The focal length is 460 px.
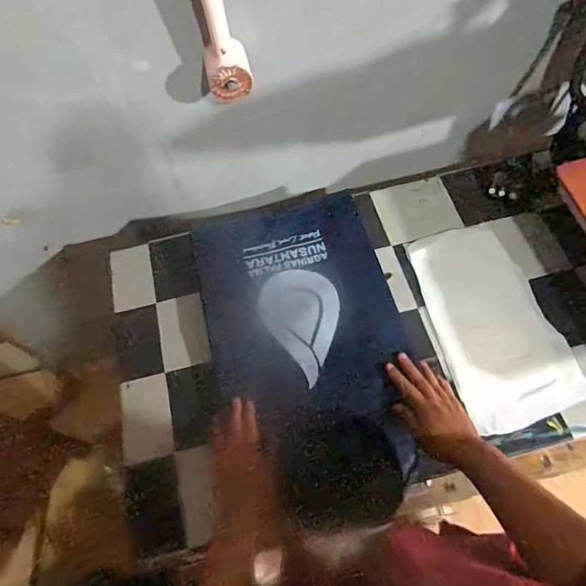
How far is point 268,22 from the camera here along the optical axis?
653mm

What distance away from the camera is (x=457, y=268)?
785 millimetres

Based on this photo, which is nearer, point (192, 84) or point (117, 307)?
point (192, 84)

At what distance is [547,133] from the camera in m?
0.88

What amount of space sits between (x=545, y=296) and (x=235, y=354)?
0.50 m

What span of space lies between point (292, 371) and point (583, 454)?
0.78 m

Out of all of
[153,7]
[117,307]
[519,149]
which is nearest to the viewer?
[153,7]

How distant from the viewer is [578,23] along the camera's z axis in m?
0.73

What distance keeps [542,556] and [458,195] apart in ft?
1.97

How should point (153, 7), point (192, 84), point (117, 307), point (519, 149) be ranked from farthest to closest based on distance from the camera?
point (519, 149), point (117, 307), point (192, 84), point (153, 7)

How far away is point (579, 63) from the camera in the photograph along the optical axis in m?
0.76

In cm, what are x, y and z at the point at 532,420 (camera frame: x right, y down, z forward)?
(34.9, 18.7, 67.4)

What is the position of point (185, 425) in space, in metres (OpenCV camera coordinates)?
(-0.161, 0.200, 0.694)

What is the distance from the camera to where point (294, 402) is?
68.1 centimetres

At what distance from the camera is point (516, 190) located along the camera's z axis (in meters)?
0.83

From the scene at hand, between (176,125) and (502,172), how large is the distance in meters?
0.57

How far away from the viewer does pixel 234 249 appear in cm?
81.1

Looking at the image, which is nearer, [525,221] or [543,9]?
[543,9]

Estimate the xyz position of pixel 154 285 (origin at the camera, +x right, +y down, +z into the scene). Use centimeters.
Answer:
(-24.4, -1.2, 81.0)

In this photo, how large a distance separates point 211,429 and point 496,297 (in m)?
0.49

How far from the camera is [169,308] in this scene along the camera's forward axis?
0.79 m

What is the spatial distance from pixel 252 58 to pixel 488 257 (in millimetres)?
496

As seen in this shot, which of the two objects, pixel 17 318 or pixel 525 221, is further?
pixel 17 318
